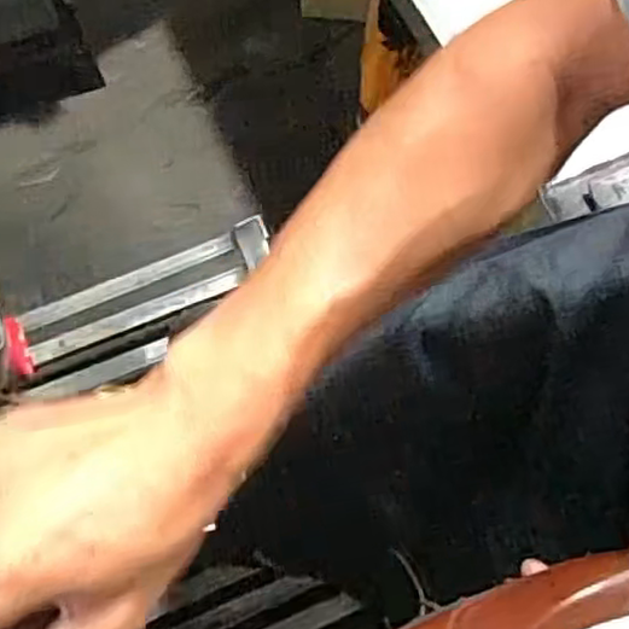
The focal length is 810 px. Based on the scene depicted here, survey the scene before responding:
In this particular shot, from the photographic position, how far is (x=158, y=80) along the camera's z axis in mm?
1532

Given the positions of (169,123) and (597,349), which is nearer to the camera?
(597,349)

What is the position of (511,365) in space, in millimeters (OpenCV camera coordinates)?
(143, 35, 602)

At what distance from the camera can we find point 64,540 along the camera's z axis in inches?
12.59

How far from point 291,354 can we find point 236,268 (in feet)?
2.83

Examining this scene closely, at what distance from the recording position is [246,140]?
1537 millimetres

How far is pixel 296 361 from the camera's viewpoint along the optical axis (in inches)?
13.79

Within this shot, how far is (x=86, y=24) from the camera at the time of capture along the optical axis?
1.48 metres

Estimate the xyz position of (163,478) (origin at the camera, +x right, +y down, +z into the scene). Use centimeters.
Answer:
(-6.0, 6.3, 33.8)

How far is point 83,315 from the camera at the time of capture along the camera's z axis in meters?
1.17

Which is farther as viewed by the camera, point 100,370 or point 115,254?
point 115,254

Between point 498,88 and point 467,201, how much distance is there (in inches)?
2.07

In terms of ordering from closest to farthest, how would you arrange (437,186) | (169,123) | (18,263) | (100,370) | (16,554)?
(16,554) < (437,186) < (100,370) < (18,263) < (169,123)

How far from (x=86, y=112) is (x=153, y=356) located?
58.9cm

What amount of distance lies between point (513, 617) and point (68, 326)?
850 mm

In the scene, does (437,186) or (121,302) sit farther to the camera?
(121,302)

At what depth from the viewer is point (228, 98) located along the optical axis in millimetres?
1553

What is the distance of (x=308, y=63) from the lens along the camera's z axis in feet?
5.14

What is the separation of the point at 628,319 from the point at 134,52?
121.0 centimetres

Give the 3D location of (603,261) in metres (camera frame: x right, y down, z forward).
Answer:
(0.210, -0.040, 0.592)

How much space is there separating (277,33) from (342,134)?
247mm

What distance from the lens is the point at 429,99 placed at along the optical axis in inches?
14.29

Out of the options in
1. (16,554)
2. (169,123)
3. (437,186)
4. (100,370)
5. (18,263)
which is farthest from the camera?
(169,123)
